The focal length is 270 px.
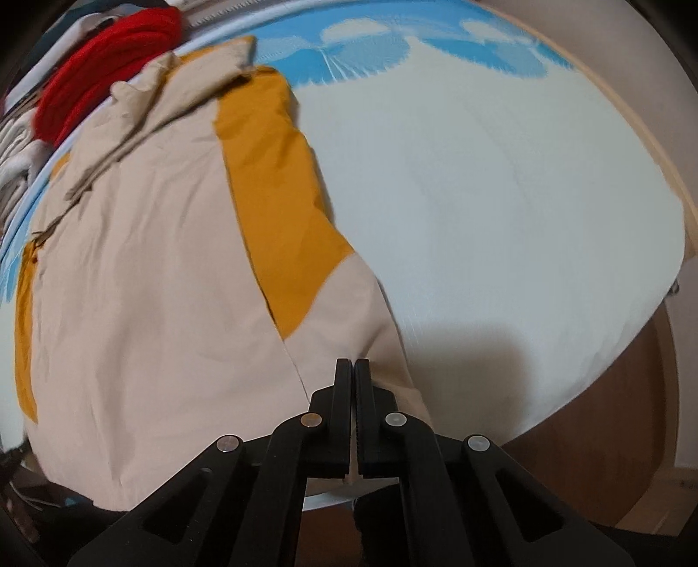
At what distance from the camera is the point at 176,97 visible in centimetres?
25.6

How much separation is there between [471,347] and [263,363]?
122 mm

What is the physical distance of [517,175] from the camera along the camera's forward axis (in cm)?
18.0

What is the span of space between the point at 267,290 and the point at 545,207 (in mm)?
222

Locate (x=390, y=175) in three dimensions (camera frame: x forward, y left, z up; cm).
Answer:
(18.4, -3.0, 8.9)

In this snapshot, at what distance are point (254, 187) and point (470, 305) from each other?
0.552ft

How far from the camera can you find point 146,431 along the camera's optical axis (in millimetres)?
138

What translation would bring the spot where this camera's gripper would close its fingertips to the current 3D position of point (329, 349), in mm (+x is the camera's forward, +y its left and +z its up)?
(11, 12, 8)

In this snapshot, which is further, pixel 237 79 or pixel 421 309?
pixel 237 79

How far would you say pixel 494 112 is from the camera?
0.671 feet

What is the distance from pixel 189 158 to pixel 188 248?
10.5 centimetres

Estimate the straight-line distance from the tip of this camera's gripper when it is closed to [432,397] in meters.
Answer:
0.052

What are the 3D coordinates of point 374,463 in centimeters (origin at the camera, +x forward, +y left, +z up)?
(6.4, -0.7, -4.6)

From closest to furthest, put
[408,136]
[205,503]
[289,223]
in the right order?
[205,503]
[289,223]
[408,136]

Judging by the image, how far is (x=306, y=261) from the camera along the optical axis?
6.23 inches

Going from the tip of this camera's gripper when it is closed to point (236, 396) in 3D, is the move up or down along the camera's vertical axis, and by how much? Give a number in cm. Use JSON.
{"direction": "down", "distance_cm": 2.3}

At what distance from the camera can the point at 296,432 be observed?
69 mm

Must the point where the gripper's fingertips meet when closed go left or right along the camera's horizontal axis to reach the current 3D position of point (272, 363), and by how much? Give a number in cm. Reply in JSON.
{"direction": "left", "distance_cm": 4.5}

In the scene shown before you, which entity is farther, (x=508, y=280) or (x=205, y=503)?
(x=508, y=280)

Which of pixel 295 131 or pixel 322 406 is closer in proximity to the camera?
pixel 322 406

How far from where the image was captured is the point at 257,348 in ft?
0.486

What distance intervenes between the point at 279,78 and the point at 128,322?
0.986ft

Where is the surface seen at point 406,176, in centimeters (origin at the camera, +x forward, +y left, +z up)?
(18.3, -4.2, 8.8)

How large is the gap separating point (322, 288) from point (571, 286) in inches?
7.15

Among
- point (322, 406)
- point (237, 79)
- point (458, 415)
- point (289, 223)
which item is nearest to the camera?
point (322, 406)

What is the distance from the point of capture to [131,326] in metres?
0.157

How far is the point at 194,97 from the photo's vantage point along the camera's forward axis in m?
0.237
